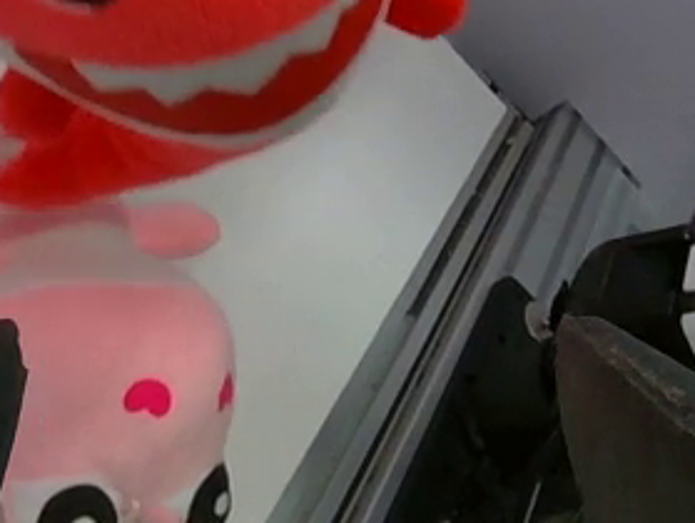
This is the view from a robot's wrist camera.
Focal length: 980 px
[request] Can you tell how far point (364, 83) is from the camera?
(A) 29.2 cm
(B) 14.3 cm
(C) 59.6 cm
(D) 121.4 cm
[reply] (C) 59.6 cm
[request] Could you figure out which of point (332, 322) and point (676, 51) is farther away?
(A) point (332, 322)
(B) point (676, 51)
[reply] (B) point (676, 51)
[request] Is point (110, 424) in excess of 22 cm from the lens?
(A) Yes
(B) No
[reply] (A) Yes
[request] Range to point (108, 58)?
(A) 37.8 cm
(B) 56.2 cm
(C) 17.0 cm
(D) 25.4 cm
[reply] (C) 17.0 cm
[request] what's the real distance point (364, 83) to point (108, 58)
(A) 100.6 cm
(B) 28.6 cm
(C) 66.2 cm
(D) 43.5 cm
[reply] (D) 43.5 cm
[request] Find the distance between point (180, 212) and the camera.
(A) 60.4 cm
(B) 40.4 cm
(C) 90.4 cm
[reply] (B) 40.4 cm
[request] Give the depth of point (205, 349) relative to the camera.
(A) 32.6 cm
(B) 18.8 cm
[reply] (A) 32.6 cm
